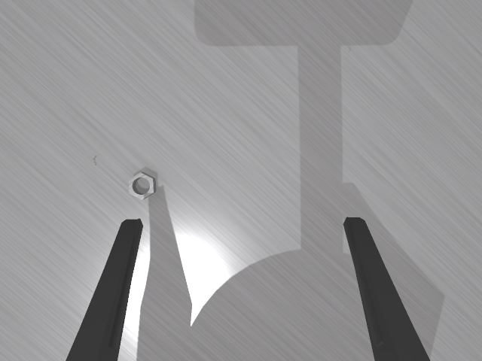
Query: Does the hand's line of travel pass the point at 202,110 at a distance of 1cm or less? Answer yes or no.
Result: no
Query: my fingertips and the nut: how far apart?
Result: Approximately 4.9cm.
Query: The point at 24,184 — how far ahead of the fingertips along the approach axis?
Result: 2.3cm forward.
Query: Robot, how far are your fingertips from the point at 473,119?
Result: 11.1cm in a straight line.
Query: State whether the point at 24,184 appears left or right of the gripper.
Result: The answer is left.
